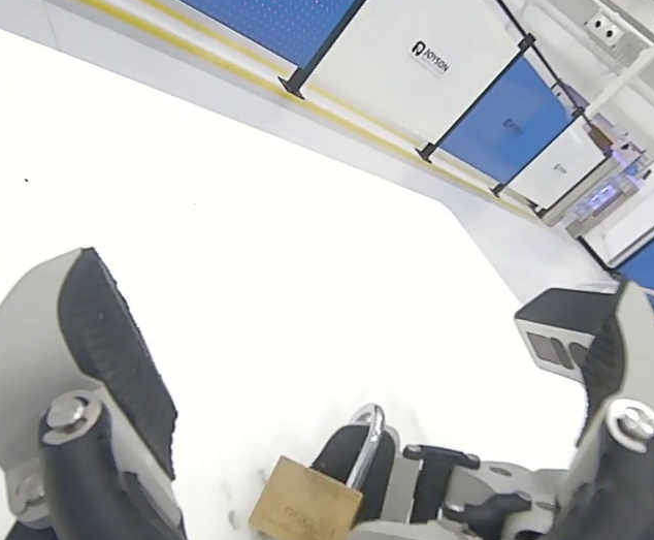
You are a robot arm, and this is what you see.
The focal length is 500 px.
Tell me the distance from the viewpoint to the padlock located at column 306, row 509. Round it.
~0.21 m
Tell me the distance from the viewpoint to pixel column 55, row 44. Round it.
~1.53 m
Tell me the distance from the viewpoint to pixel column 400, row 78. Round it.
~3.06 m
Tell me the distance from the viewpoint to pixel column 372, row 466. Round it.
~0.24 m
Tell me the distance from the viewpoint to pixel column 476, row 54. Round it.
~3.14 m
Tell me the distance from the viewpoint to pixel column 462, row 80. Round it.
~3.29 m
